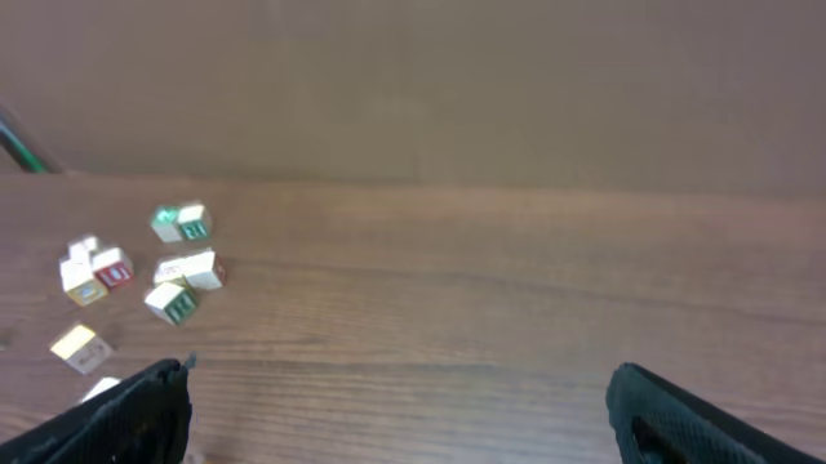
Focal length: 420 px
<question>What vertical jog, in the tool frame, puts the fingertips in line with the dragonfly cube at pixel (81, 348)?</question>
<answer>Down by 19.2 centimeters.</answer>
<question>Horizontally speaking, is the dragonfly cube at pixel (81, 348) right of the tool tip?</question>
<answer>Nope.</answer>
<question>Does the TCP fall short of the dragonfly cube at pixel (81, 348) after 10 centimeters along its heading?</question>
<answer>Yep.</answer>
